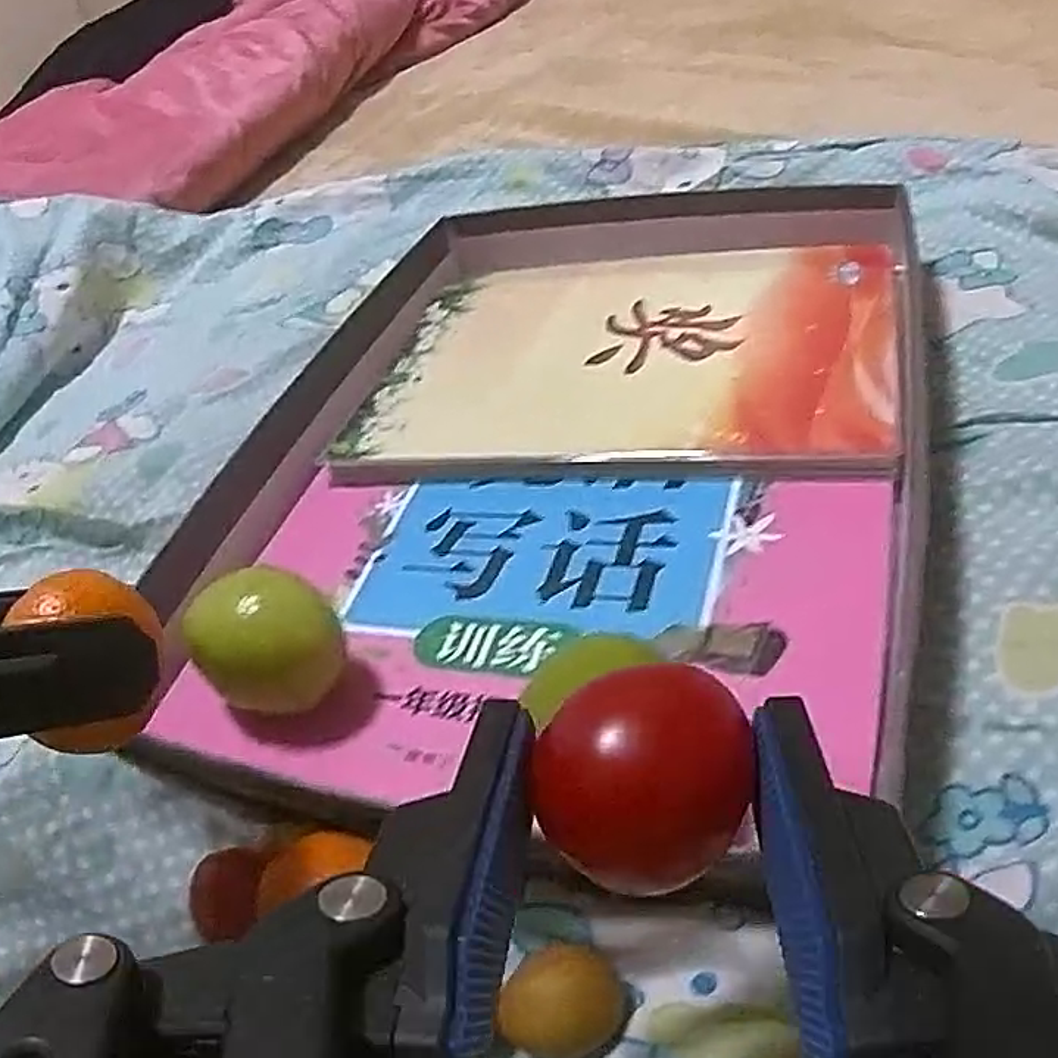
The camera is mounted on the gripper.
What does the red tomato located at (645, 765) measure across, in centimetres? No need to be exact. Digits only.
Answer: 3
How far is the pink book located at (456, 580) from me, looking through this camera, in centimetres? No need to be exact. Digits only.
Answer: 27
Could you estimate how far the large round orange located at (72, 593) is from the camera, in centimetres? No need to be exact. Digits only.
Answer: 15
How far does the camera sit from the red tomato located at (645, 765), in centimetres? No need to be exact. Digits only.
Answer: 10
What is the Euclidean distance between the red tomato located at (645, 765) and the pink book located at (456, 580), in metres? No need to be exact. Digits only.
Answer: 0.18
